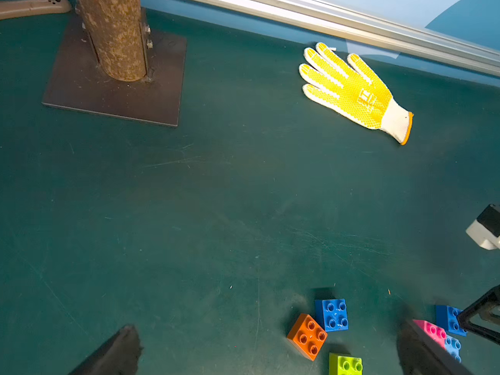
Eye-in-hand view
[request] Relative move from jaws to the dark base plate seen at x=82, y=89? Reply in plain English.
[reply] I'd say 8.7 inches to the left, 1.3 inches up and 10.0 inches forward.
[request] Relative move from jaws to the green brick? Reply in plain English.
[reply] I'd say 3.3 inches to the right, 8.6 inches down and 3.9 inches forward.
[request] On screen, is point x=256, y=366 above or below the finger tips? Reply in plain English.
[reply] In the 2D image, point x=256, y=366 is below the finger tips.
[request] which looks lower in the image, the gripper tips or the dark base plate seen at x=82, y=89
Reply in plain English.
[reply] The gripper tips are lower in the image.
